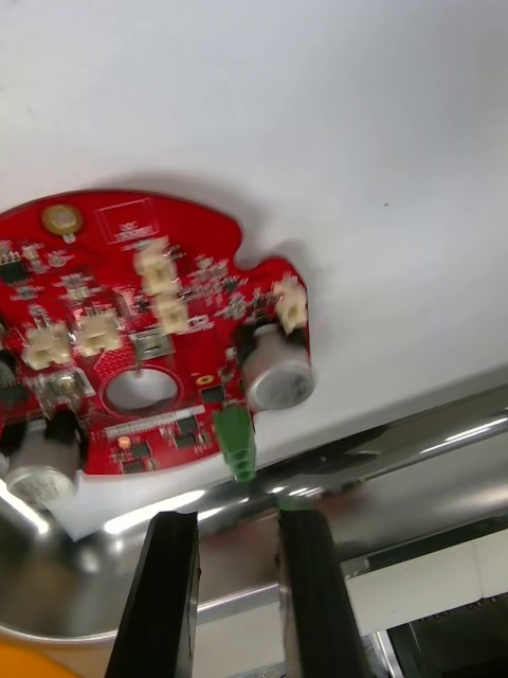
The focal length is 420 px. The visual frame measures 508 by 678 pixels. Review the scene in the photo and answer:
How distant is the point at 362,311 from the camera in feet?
0.370

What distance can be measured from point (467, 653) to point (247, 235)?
518mm

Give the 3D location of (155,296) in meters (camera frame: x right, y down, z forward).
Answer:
(-0.019, -0.007, 0.087)

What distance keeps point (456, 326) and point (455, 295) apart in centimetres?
1.1

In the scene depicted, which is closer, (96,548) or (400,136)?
(400,136)

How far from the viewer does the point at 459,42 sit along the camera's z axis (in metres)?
0.082

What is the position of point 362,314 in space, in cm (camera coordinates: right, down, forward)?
(3.2, -0.4, 11.3)

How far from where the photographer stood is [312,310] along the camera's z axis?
0.364ft

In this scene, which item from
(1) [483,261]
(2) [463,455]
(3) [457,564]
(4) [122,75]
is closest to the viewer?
(4) [122,75]

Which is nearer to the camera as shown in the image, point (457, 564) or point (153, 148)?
point (153, 148)

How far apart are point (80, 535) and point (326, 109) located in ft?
0.502

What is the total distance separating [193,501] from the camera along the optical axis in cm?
14.4

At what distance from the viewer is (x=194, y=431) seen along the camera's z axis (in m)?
0.121

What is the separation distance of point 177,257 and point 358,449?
0.091 meters

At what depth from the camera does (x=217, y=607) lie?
0.423 feet

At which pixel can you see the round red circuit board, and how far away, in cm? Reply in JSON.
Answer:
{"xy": [138, 339], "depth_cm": 9.5}

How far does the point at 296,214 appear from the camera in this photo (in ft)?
0.317

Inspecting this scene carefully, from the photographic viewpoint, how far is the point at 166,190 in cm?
9.1
